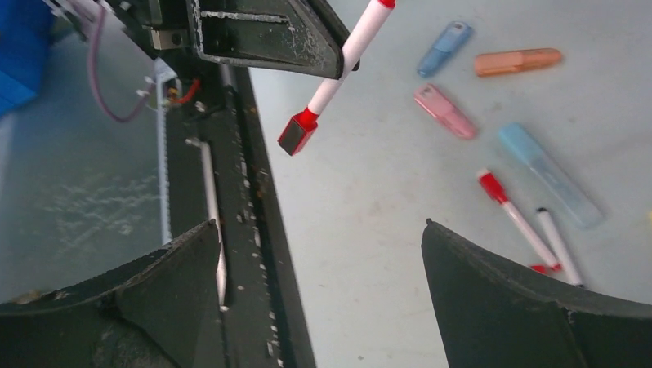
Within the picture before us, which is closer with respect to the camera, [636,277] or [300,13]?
[300,13]

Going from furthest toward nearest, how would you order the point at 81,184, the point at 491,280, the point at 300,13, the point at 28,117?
the point at 28,117 > the point at 81,184 > the point at 300,13 > the point at 491,280

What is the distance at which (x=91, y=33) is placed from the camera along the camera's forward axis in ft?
2.357

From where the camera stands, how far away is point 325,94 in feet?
0.598

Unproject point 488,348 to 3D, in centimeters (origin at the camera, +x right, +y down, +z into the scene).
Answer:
(4.1, 4.2, 8.9)

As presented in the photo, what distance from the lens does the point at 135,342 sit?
0.263 ft

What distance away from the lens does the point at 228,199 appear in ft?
1.459

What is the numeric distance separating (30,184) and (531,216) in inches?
28.98

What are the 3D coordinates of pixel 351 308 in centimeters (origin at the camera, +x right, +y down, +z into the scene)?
(2.5, 12.3, 34.6)

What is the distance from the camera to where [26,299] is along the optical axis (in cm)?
46.9

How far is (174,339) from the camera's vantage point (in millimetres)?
101

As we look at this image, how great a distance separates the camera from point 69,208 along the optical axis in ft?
1.737

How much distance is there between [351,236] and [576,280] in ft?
0.662

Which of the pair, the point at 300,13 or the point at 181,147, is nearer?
the point at 300,13

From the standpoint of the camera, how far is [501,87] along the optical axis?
0.391 metres

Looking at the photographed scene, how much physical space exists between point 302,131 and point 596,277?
0.919 feet

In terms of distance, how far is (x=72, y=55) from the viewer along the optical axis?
0.711 m

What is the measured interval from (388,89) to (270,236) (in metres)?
0.229

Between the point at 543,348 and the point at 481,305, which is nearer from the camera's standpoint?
the point at 543,348

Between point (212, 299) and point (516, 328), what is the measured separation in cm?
37.1

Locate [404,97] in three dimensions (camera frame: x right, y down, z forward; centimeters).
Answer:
(9.4, -10.4, 42.5)

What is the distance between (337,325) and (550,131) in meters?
0.288

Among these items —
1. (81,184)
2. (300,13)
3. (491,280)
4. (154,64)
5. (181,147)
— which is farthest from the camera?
(154,64)
